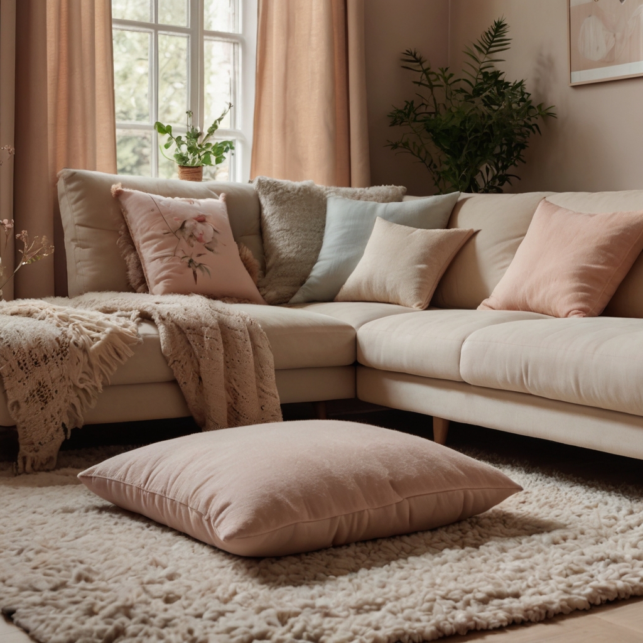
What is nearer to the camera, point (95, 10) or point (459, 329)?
point (459, 329)

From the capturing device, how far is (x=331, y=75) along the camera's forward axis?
164 inches

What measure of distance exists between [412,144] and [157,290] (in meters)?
2.09

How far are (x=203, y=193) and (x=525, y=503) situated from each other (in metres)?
1.89

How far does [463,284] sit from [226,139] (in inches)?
68.8

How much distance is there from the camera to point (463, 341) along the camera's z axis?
2.45m

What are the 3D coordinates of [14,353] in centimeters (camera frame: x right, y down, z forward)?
(-81, 9, 224)

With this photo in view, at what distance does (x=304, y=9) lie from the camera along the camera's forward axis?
13.6ft

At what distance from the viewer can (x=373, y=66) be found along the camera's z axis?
14.6 feet

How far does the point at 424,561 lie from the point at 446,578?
0.10 m

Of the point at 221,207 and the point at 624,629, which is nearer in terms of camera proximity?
the point at 624,629

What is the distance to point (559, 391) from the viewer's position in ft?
7.06

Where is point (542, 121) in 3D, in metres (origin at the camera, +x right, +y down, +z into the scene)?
(1.06, -0.96, 4.07)

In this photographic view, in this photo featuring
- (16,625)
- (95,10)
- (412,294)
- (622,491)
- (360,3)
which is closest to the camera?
(16,625)

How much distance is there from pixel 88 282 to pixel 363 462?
173 cm

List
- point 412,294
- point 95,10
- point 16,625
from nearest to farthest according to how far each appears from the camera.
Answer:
point 16,625 < point 412,294 < point 95,10

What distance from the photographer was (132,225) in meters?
3.09

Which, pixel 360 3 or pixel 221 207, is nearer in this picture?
pixel 221 207

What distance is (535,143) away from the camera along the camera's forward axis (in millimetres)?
4133

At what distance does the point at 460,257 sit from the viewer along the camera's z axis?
3172mm

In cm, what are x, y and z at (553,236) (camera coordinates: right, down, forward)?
(76, -28, 277)

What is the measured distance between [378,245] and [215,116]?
1497mm

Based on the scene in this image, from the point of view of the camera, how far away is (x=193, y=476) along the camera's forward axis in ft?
5.58
